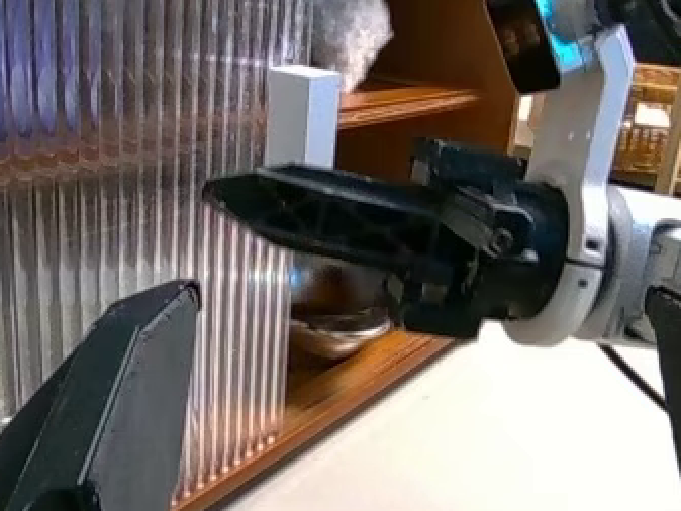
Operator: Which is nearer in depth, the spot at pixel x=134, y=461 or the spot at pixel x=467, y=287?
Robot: I'd say the spot at pixel x=134, y=461.
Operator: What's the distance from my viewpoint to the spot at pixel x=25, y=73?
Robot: The spot at pixel x=25, y=73 sits about 21.8 cm away.
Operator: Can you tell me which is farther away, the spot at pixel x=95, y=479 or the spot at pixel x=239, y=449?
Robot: Probably the spot at pixel x=239, y=449.
